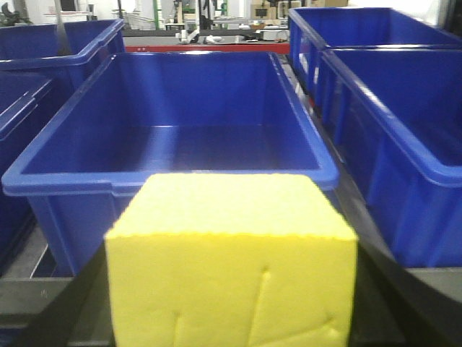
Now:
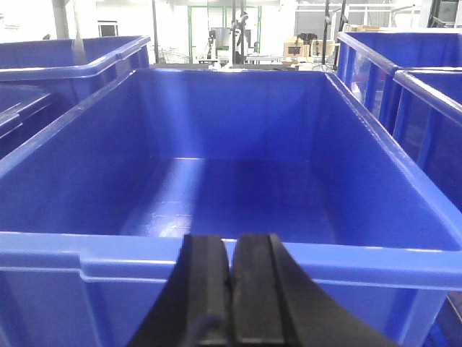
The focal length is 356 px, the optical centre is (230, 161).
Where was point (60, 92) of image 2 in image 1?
[59, 78]
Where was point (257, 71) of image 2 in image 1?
[216, 53]
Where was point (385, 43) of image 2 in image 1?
[328, 19]
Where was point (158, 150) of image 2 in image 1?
[139, 120]
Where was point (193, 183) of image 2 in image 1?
[169, 145]
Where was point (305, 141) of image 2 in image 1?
[257, 108]
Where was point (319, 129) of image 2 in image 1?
[267, 99]
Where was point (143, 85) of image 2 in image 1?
[123, 67]
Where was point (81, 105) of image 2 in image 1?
[81, 89]
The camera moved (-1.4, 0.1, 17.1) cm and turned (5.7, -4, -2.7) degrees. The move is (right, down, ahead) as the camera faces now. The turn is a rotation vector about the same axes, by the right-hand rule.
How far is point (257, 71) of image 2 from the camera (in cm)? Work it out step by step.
Same point in image 1: (216, 53)
Lens distortion: small
Without the rotation = (216, 53) rotated by (-5.7, 4, 2.7) degrees = (245, 91)
Shift in y = 91 - 71 = 20 px
Pixels from centre = 91 - 161 = -70 px
Depth = (focal length * move down - pixels from centre * move ahead) / shift = (356 * 0.1 - (-70) * 17.1) / 20 = (35.6 - (-1197)) / 20 = 1232.6 / 20 = 61.6 cm
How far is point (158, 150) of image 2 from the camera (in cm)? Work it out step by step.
Same point in image 1: (139, 120)
Lens distortion: small
Without the rotation = (139, 120) rotated by (-5.7, 4, 2.7) degrees = (167, 152)
Shift in x = 167 - 158 = 9 px, too small to triangulate
Depth ~ 68.1 cm
